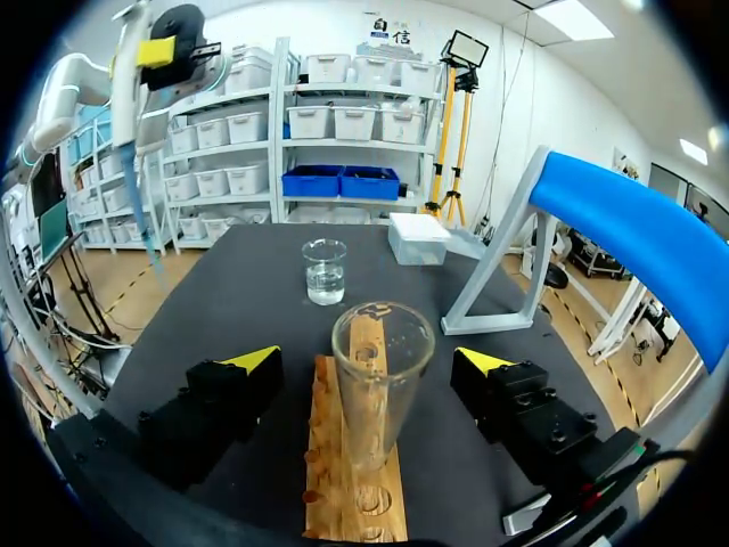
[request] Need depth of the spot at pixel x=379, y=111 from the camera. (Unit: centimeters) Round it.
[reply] Depth: 135 centimeters.
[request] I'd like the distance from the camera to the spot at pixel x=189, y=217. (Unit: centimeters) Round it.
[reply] Its depth is about 190 centimeters.
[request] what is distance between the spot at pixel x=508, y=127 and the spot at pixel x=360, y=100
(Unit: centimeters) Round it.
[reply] I get 154 centimeters.
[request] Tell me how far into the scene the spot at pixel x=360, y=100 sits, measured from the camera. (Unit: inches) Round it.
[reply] I'd estimate 67 inches.
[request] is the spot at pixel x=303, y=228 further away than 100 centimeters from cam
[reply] Nope.
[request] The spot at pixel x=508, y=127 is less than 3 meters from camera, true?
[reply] Yep.
